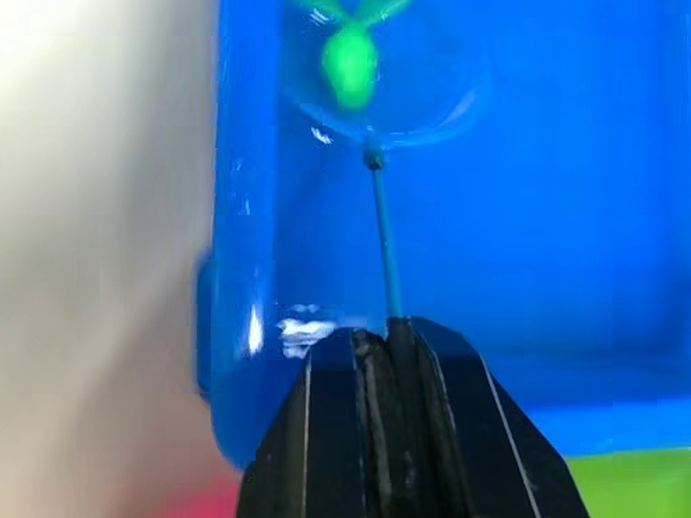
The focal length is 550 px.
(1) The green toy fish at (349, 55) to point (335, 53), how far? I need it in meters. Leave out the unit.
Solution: 0.004
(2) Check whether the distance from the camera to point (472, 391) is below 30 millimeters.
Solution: No.
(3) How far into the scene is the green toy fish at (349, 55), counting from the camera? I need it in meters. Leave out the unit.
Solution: 0.167
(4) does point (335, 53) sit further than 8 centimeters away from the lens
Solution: Yes.
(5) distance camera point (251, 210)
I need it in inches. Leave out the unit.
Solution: 4.7
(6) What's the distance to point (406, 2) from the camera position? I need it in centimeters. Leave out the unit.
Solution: 18.5
